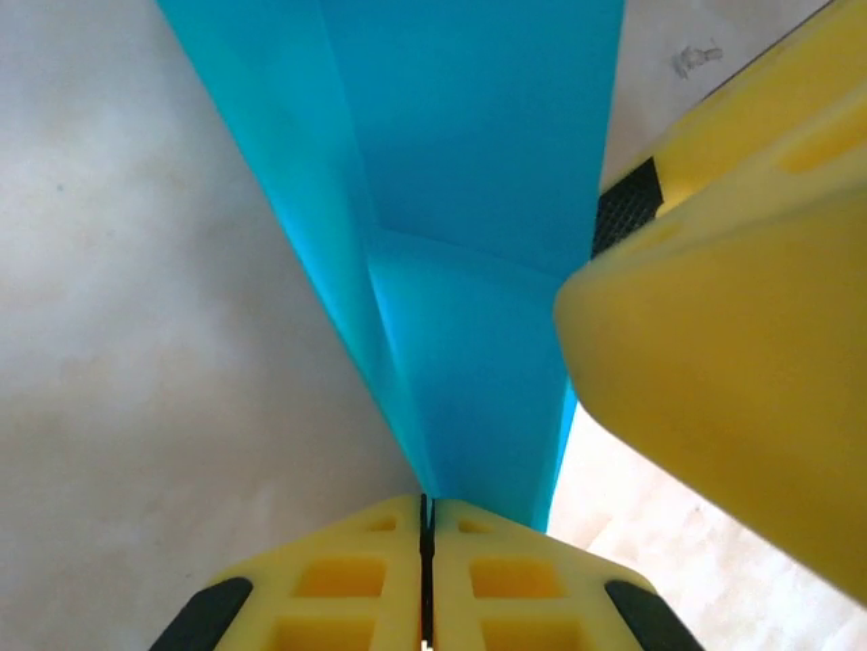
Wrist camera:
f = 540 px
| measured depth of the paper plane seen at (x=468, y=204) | 4 inches |
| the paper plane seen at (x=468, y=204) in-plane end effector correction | 0 inches right and 2 inches up |
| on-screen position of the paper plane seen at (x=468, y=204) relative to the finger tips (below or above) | above |
